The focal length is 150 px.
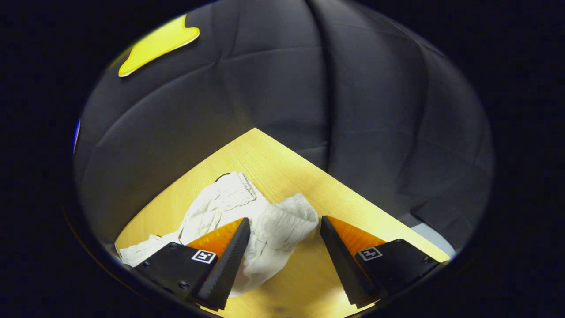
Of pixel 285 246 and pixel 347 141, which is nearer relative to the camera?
pixel 285 246

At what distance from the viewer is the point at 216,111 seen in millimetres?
272

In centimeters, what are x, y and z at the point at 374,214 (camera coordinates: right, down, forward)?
(10.6, 6.8, 12.8)

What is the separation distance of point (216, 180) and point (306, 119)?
280 millimetres

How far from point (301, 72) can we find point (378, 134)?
258 mm

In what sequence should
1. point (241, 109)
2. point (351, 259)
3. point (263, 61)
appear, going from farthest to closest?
point (241, 109), point (263, 61), point (351, 259)

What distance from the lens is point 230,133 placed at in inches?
13.31

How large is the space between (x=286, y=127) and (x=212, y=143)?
20.7cm

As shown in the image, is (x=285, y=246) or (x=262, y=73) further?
(x=262, y=73)

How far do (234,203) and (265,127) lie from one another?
27.4 centimetres

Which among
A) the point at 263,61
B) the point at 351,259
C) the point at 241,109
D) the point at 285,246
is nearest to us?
the point at 351,259

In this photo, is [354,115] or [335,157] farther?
[335,157]

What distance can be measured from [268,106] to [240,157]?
16.7 centimetres

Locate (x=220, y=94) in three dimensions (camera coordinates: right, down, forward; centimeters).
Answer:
(-13.8, -16.8, 25.2)

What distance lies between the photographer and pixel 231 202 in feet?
0.583

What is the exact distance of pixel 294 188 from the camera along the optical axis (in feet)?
0.625

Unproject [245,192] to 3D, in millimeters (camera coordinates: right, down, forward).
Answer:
(-52, 46, 185)

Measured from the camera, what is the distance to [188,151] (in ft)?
0.938

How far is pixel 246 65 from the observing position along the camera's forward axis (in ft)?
0.761

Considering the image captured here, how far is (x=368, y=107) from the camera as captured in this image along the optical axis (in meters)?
0.261

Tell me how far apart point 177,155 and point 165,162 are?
0.128 ft

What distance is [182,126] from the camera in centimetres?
24.1

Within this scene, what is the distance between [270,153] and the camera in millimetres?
269
